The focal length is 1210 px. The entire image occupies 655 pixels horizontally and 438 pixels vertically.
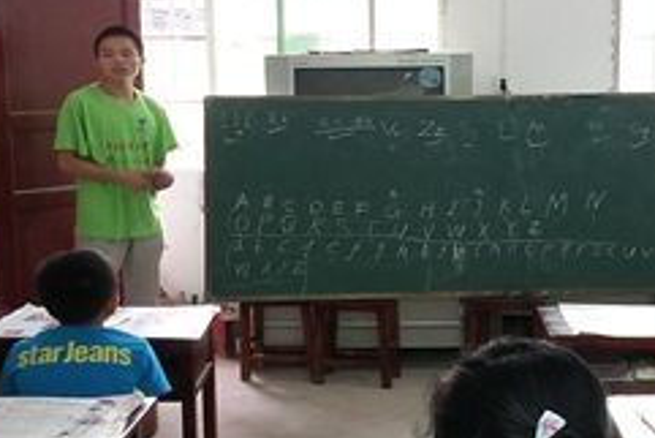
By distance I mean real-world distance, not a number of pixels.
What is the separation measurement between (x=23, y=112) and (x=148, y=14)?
120 cm

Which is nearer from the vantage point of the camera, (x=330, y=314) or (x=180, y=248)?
(x=330, y=314)

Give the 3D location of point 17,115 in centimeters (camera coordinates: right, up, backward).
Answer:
(-129, 43, -524)

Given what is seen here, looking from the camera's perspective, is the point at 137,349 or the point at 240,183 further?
the point at 240,183

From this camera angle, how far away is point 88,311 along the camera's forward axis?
2.73 meters

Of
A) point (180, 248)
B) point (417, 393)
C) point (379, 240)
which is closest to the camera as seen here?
point (379, 240)

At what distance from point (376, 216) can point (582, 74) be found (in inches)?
100

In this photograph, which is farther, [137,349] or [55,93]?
[55,93]

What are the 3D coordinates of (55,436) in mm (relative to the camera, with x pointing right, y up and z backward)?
(-451, -364, -2050)

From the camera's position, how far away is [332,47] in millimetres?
6200

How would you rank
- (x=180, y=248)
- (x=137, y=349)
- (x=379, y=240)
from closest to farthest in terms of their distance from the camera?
(x=137, y=349) < (x=379, y=240) < (x=180, y=248)

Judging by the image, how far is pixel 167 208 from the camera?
6.19 metres

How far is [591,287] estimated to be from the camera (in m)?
3.85

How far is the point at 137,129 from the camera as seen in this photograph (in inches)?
172

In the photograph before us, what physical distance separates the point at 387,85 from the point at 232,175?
5.71 ft

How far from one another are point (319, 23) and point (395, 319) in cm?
182

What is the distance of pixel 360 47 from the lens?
619cm

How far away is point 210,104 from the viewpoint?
392cm

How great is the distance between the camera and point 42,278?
2.76m

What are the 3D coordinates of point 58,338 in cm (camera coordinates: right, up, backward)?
(-58, -26, -267)

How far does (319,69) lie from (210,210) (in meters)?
1.74

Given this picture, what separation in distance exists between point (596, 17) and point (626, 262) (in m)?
2.47

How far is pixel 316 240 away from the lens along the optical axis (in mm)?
3858
